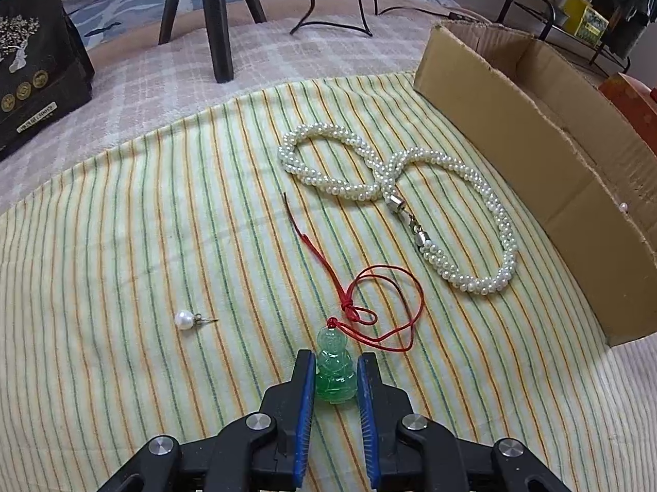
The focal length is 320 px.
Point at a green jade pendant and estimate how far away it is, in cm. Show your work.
Pixel: (334, 363)
Opposite edges: (335, 329), (335, 403)
Size in pixels = 403 − 329 = 74 px
Physical size ≈ 3.0 cm
Depth = focal length × physical size / size in pixels = 320 × 3.0 / 74 = 13.0 cm
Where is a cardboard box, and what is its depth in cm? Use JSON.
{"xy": [563, 147], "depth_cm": 12.8}
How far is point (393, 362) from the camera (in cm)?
13.2
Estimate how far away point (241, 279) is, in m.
0.139
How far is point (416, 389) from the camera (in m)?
0.128
